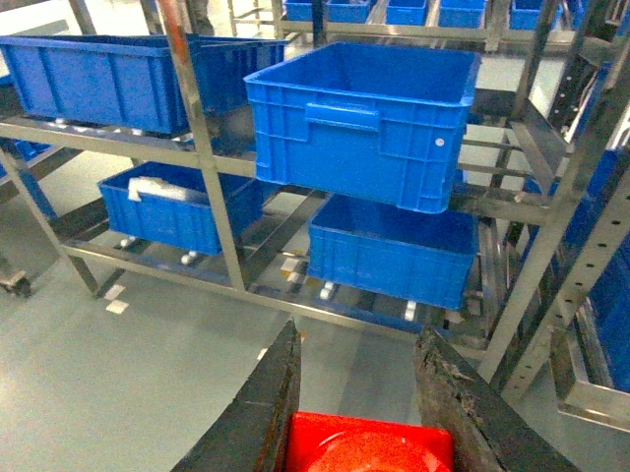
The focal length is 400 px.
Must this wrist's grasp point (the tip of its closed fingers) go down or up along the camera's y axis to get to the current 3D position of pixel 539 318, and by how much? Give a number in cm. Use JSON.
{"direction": "down", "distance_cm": 13.7}

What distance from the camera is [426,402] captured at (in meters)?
0.087

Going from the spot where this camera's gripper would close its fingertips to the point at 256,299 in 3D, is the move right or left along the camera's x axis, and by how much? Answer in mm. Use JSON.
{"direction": "left", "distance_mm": 187}

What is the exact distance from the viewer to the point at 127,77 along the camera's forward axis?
835 millimetres

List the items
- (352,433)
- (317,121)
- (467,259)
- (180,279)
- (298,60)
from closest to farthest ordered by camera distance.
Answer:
(352,433), (317,121), (298,60), (467,259), (180,279)

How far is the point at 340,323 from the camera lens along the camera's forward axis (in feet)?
3.367

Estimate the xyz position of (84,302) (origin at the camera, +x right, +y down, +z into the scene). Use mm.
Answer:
(-853, 206, 1416)

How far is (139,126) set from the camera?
89.3 centimetres

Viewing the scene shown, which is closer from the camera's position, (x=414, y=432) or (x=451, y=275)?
(x=414, y=432)

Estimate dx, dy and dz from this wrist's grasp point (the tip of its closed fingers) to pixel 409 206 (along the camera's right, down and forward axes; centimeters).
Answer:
(12.7, -8.3, 50.0)

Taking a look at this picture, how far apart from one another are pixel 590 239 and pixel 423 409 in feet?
2.481

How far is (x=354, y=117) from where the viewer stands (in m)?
0.536

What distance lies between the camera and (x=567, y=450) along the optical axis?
3.259ft

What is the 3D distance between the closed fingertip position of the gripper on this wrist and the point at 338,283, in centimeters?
101.5

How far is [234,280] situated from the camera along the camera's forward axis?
1.063m

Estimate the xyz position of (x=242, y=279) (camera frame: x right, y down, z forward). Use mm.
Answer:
(-208, 92, 1048)

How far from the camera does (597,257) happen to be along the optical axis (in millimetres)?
710

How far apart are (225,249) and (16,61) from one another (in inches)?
25.49

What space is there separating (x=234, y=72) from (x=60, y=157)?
887mm

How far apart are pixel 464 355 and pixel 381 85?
2.232ft

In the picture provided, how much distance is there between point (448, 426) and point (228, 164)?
782mm

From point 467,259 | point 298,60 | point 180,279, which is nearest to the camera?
point 298,60

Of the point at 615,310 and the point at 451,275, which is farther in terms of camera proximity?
the point at 451,275

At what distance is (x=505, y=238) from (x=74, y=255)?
149.1cm

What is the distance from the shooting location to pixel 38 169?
4.685 feet

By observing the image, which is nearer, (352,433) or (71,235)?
(352,433)

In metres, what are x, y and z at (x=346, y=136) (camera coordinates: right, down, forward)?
(0.038, -0.158, 0.569)
